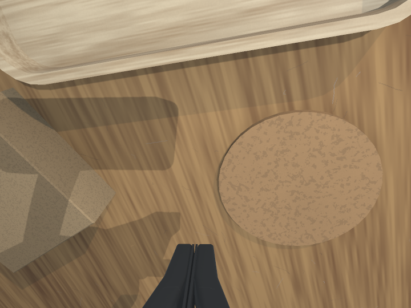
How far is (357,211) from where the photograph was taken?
0.19 metres

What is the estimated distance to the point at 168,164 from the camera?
193mm

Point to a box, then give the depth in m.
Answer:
(41, 185), 0.171 m

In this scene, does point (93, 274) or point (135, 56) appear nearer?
point (135, 56)

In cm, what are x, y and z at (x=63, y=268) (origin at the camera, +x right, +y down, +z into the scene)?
(-12.6, 10.2, 25.6)

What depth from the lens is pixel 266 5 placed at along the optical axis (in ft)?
0.46

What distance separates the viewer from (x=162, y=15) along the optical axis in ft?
0.49

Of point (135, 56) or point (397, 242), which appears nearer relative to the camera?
point (135, 56)

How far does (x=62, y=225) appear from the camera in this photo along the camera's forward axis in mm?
183

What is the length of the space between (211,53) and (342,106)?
0.08 meters

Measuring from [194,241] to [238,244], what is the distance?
0.03 metres

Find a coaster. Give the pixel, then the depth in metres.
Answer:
(300, 178), 0.180 metres

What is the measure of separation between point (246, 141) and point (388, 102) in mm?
80

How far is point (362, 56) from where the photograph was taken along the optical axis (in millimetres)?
149

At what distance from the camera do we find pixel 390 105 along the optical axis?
0.517 ft

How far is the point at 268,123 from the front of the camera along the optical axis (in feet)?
0.55

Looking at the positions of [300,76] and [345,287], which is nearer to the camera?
[300,76]

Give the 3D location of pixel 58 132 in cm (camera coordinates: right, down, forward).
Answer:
(-9.8, -1.4, 19.3)

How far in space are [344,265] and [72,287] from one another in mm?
235
